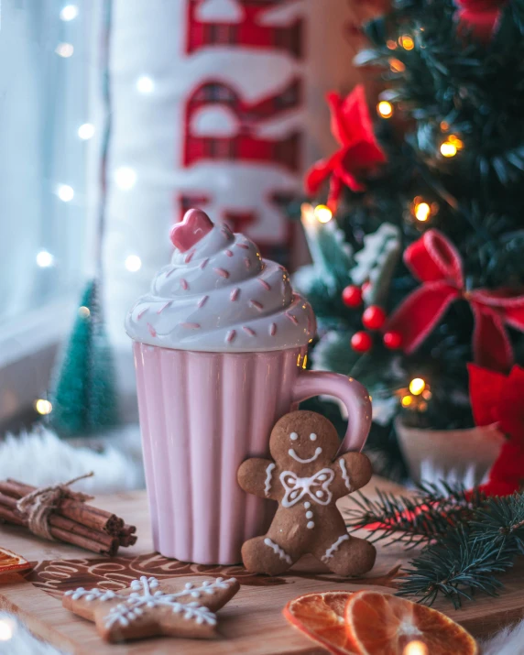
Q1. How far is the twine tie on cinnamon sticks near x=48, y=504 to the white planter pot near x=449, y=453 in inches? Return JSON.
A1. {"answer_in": 10.5}

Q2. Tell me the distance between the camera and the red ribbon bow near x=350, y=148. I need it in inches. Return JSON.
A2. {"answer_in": 33.9}

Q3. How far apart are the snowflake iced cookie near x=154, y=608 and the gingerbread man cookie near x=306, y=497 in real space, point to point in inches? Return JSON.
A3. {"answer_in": 4.1}

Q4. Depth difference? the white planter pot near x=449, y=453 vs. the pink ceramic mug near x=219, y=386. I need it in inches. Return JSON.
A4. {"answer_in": 6.8}

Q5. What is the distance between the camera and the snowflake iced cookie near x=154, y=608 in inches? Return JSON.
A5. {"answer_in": 21.2}

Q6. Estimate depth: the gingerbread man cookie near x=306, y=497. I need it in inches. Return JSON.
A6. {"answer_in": 23.7}

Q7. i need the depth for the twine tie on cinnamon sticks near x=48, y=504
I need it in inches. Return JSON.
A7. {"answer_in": 25.3}

